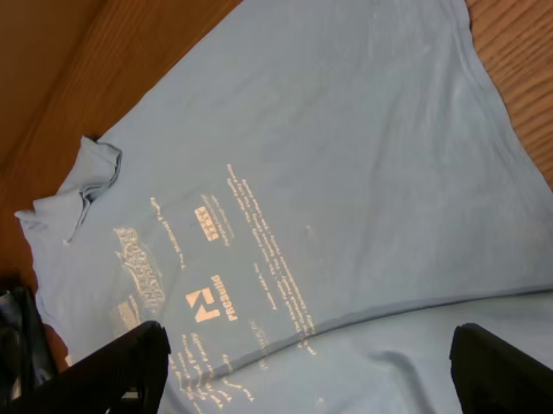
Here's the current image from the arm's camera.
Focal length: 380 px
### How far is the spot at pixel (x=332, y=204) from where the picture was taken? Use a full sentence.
Relative to the camera, the spot at pixel (x=332, y=204) sits at a depth of 35.5cm.

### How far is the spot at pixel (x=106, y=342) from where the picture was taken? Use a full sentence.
Relative to the camera, the spot at pixel (x=106, y=342) sits at a depth of 57.3cm.

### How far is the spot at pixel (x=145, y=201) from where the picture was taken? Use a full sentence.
Relative to the camera, the spot at pixel (x=145, y=201) sits at a depth of 48.8cm.

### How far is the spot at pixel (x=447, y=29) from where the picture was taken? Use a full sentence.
Relative to the camera, the spot at pixel (x=447, y=29) sits at a depth of 28.3cm.

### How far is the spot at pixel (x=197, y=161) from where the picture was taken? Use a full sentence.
Relative to the camera, the spot at pixel (x=197, y=161) sits at a depth of 43.5cm.

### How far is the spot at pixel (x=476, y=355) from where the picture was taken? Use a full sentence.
Relative to the camera, the spot at pixel (x=476, y=355) sits at a depth of 7.8cm.

